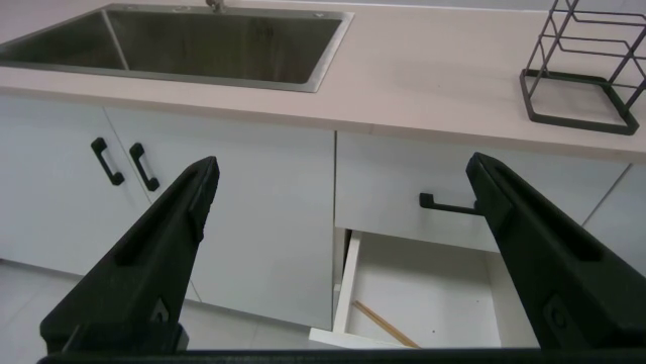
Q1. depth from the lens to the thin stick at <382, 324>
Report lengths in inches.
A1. 26.0

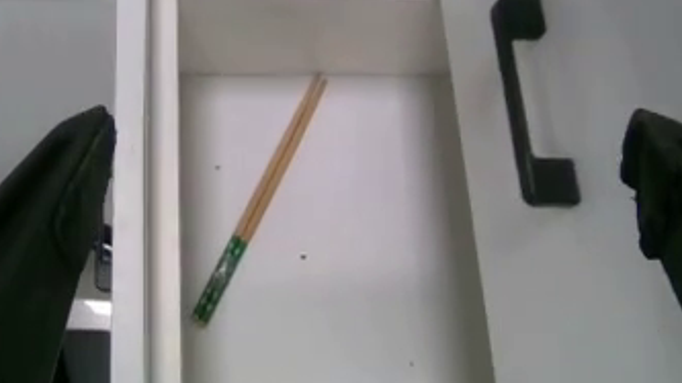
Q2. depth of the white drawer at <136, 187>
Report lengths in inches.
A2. 14.6

